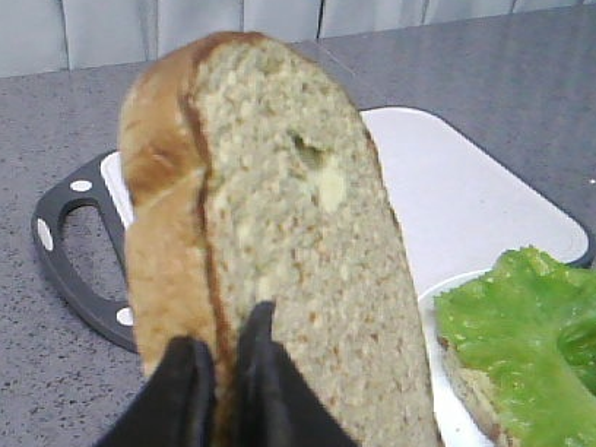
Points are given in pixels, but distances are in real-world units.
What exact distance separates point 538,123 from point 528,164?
0.080 m

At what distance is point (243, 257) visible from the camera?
12.7 cm

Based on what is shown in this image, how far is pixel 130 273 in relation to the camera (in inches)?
5.01

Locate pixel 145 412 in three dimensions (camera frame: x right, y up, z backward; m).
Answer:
(-0.020, -0.024, -0.091)

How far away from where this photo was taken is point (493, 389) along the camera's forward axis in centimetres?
36.2

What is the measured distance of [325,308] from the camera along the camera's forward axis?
0.148 metres

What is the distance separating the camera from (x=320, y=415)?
9.5 cm

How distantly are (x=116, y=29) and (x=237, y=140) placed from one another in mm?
617

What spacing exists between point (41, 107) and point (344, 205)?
53.4 centimetres

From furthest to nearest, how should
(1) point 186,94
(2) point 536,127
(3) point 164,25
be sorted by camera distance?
(3) point 164,25
(2) point 536,127
(1) point 186,94

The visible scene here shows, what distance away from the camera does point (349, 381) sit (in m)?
0.151

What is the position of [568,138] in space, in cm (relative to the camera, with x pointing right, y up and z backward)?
(23.3, 7.4, -64.8)

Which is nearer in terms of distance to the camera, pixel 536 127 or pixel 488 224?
pixel 488 224

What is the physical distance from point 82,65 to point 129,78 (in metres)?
0.053

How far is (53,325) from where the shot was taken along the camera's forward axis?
0.407m

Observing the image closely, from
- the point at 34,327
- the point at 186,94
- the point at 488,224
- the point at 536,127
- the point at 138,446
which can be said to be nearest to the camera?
the point at 138,446

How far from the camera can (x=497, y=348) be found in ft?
1.212

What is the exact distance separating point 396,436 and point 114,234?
1.123 ft

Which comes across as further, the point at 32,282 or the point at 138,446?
the point at 32,282

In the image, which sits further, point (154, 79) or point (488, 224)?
point (488, 224)

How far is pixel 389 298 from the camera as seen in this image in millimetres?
175

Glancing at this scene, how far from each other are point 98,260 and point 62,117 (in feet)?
0.701

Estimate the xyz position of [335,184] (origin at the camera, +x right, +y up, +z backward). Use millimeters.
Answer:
(8, 9, -164)
